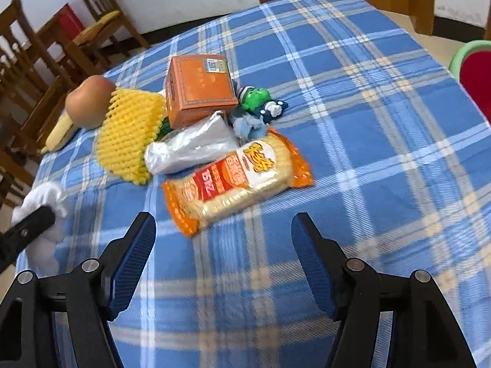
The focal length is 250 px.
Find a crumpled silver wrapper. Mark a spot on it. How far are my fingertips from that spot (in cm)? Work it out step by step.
Where the fingertips would meet: at (227, 220), depth ≈ 12.9 cm
Crumpled silver wrapper: at (192, 147), depth ≈ 18.1 cm
Ahead = object depth − fingertip depth = 18.1 − 12.9 = 5.2 cm
Right of the fingertips ≈ -2.6 cm
Down from the fingertips ≈ -4.0 cm
Straight-line distance = √(ahead² + right² + down²) = √(5.2² + (-2.6)² + (-4.0)²) = 7.1 cm
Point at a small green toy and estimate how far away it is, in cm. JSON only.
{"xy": [255, 97], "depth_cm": 19.5}
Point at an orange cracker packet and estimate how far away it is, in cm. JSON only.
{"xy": [237, 182], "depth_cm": 15.2}
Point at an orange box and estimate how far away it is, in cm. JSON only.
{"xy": [201, 89], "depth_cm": 16.9}
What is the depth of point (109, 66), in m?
1.515
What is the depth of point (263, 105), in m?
0.195
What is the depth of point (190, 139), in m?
0.179
